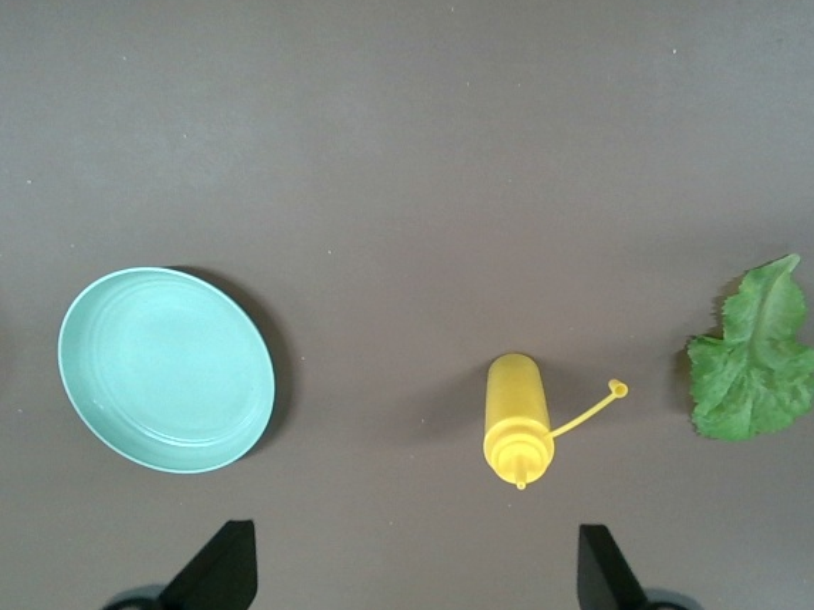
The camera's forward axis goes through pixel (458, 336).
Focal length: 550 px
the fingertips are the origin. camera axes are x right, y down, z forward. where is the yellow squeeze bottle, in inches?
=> (2.0, 0.4, 7.5)
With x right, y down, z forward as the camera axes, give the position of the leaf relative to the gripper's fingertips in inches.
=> (10.6, -1.0, 12.4)
